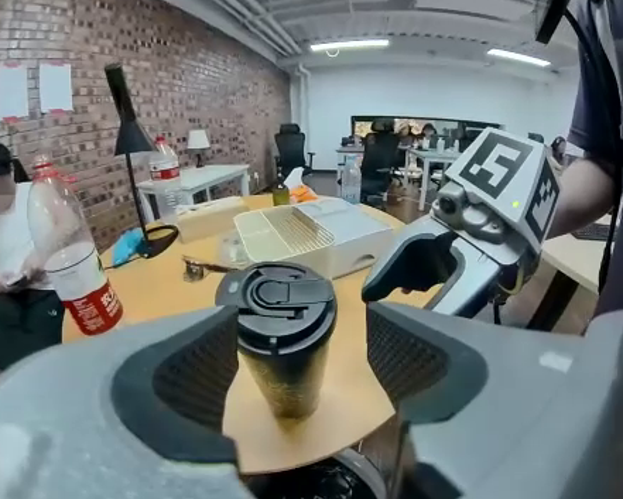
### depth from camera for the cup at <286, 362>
14.1cm

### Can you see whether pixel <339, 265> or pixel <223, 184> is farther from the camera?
Pixel <223, 184>

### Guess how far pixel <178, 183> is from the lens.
66.3cm

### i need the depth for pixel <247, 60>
216.3cm

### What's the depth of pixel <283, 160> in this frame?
315.3cm

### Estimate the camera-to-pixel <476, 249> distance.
15.6cm

